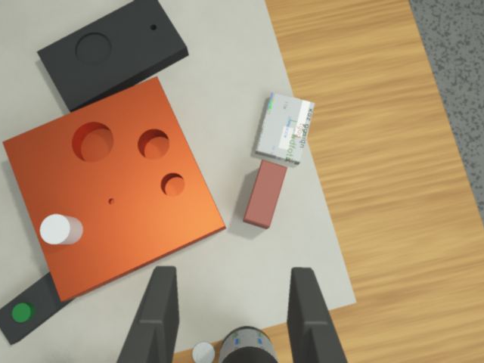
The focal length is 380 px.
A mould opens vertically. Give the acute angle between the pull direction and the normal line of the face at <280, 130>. 0°.
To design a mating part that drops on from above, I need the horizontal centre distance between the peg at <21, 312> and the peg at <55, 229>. 0.09 meters.
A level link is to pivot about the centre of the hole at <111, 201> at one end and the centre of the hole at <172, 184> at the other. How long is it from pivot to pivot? 0.06 meters.
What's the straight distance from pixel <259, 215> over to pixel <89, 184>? 0.16 meters.
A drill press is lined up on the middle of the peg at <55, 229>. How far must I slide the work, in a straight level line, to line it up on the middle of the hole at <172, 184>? 0.10 meters.
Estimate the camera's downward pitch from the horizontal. 80°.
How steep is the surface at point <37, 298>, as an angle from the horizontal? 0°.
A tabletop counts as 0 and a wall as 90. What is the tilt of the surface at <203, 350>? 0°.
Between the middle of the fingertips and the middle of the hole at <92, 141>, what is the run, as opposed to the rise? 0.18 meters.
